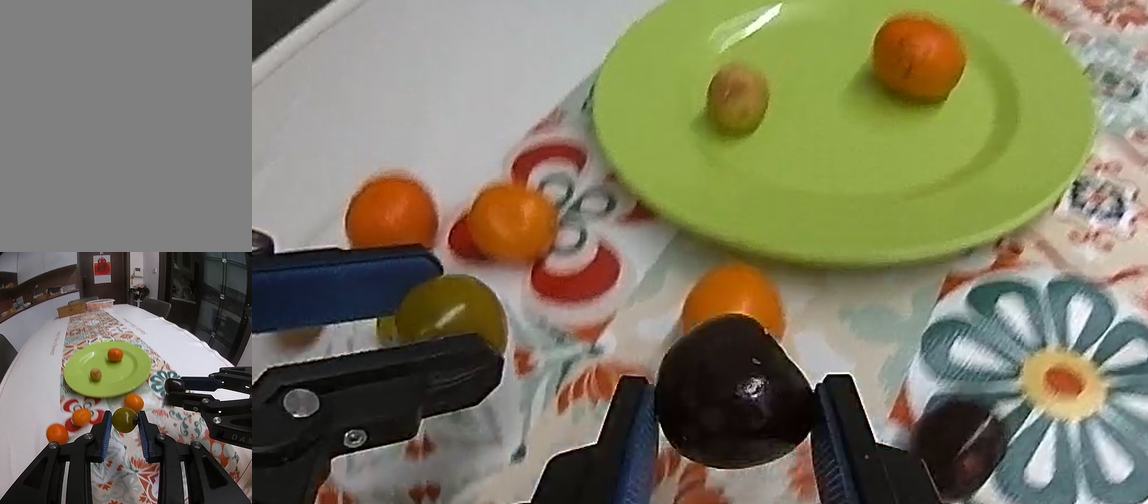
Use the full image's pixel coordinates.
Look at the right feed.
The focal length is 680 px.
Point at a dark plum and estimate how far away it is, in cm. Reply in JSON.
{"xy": [734, 403], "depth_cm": 11.1}
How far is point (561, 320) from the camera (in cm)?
23.1
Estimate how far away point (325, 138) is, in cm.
32.9
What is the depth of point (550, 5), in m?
0.403
